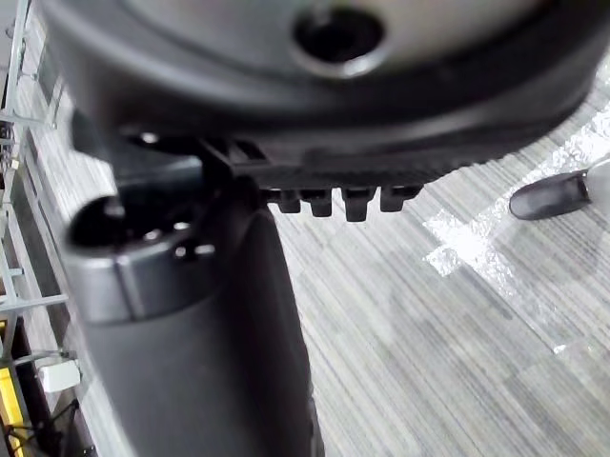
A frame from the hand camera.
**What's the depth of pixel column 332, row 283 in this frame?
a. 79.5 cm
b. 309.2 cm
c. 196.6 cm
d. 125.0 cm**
a. 79.5 cm

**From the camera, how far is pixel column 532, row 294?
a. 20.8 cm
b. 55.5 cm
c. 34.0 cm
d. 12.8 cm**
b. 55.5 cm

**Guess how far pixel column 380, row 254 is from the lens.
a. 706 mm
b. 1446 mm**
a. 706 mm

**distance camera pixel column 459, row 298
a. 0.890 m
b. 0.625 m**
b. 0.625 m

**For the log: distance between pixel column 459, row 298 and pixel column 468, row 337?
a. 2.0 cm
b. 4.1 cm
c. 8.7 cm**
c. 8.7 cm

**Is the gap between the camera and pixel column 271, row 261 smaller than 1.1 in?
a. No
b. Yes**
a. No

